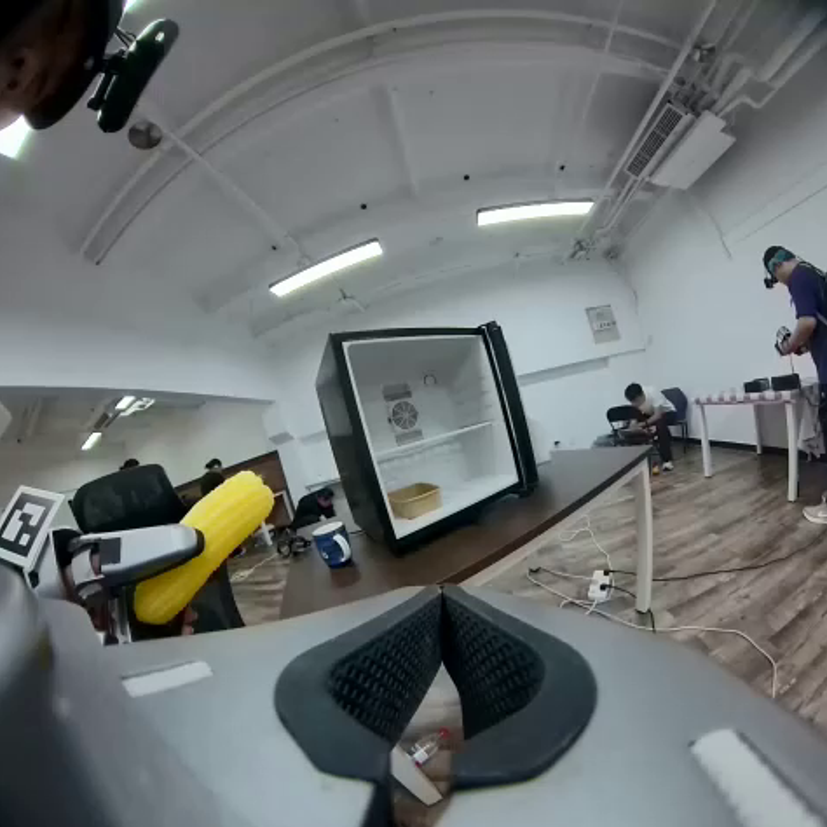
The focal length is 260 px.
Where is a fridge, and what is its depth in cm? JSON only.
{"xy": [426, 423], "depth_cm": 83.4}
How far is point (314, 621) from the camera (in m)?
0.073
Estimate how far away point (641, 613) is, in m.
0.922
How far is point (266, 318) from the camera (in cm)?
310.8
